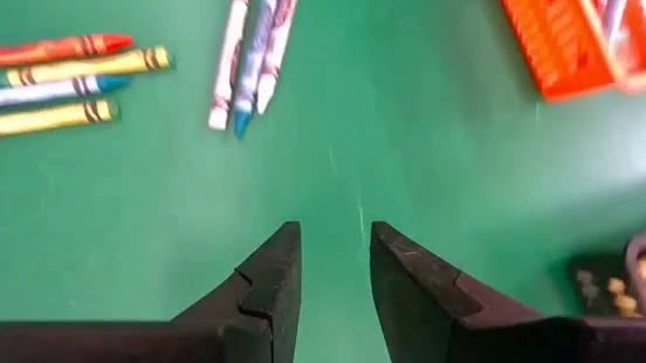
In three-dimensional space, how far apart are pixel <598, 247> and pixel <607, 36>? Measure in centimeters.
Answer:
roughly 11.8 cm
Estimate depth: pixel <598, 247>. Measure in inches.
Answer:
roughly 8.4 in
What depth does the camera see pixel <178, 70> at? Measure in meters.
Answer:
roughly 0.196 m
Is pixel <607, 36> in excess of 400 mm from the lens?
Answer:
no
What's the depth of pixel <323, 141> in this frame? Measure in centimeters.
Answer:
roughly 20.2 cm
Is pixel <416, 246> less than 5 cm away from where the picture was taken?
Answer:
no
